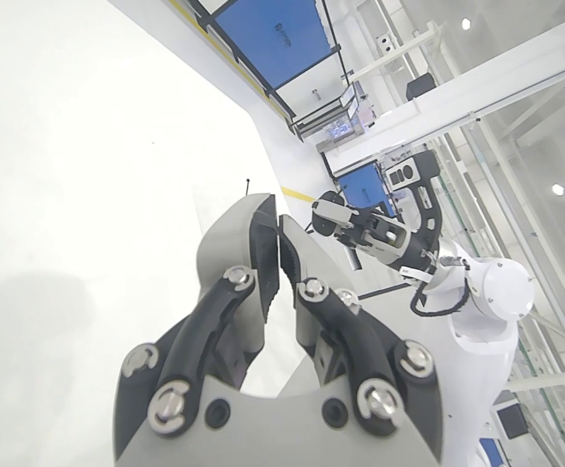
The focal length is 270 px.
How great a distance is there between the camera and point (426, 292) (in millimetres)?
351

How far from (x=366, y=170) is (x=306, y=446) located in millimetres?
3759

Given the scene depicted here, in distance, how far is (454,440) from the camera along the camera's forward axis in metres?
0.374

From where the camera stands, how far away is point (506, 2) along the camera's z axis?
2.990 m

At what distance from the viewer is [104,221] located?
24.0 centimetres

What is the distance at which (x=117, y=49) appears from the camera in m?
0.308

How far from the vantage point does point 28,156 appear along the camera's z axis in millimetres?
193

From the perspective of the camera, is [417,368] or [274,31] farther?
[274,31]

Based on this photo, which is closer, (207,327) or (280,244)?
(207,327)

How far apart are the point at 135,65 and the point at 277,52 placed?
7.300 ft

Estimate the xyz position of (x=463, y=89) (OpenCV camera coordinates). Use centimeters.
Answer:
(193.2, -156.7, 287.7)

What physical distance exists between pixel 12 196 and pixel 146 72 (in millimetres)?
263

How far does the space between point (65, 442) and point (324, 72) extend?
10.087 ft

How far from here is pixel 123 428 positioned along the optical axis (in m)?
0.065

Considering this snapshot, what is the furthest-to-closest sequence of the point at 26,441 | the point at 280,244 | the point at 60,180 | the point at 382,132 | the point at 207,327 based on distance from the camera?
the point at 382,132, the point at 60,180, the point at 26,441, the point at 280,244, the point at 207,327

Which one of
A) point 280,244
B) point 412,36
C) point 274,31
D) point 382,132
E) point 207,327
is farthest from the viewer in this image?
point 412,36

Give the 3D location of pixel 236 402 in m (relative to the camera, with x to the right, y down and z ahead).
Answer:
(-0.011, 0.036, 0.065)

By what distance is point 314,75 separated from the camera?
261.4 centimetres

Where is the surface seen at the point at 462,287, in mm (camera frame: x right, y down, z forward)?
(206, 57, 338)

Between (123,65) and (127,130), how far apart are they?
3.77 inches

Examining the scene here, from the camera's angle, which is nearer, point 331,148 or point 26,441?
point 26,441

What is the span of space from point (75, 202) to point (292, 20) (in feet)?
7.523

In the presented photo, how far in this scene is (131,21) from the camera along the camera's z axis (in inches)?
13.78
